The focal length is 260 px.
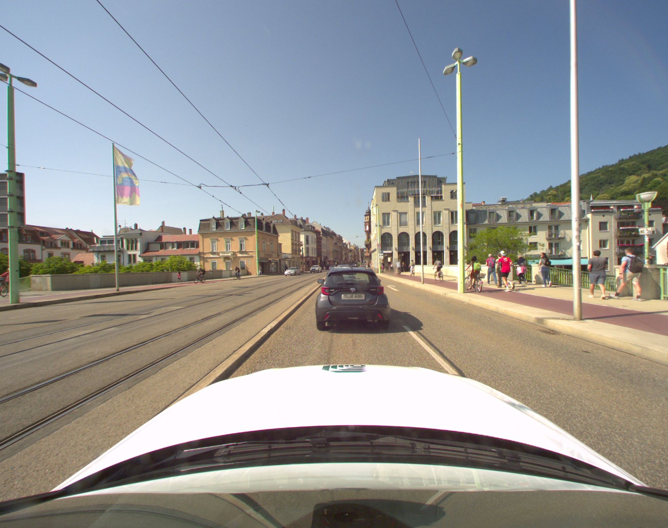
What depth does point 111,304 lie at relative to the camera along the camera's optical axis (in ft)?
40.7

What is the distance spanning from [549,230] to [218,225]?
56.8 metres

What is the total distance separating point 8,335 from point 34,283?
17919 millimetres

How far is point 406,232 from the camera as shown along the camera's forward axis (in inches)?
1749

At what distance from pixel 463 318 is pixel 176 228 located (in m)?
89.6

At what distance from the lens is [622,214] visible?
3951 centimetres

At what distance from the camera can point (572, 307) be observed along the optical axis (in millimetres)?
7412

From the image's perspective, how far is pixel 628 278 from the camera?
27.5 feet

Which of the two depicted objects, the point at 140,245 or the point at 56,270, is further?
the point at 140,245

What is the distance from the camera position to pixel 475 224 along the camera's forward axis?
44.0m

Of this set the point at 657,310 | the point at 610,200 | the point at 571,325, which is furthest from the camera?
the point at 610,200

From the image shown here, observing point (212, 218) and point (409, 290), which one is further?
point (212, 218)

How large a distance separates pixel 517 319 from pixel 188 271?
111 ft

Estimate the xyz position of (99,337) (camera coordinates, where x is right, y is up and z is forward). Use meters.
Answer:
(-5.13, -1.58, 5.92)

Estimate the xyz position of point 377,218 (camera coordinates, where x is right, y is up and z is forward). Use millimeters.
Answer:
(7339, 7630, 44793)

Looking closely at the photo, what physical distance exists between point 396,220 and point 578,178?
129 ft

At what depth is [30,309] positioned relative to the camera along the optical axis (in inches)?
473

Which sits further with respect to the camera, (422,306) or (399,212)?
(399,212)

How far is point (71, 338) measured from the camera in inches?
229

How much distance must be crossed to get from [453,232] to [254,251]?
34761 mm

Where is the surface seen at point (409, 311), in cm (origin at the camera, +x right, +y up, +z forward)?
(247, -153, 857)

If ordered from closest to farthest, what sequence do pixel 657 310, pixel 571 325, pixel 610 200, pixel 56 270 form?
pixel 571 325 < pixel 657 310 < pixel 56 270 < pixel 610 200

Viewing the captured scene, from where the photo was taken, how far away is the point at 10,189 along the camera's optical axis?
41.7ft
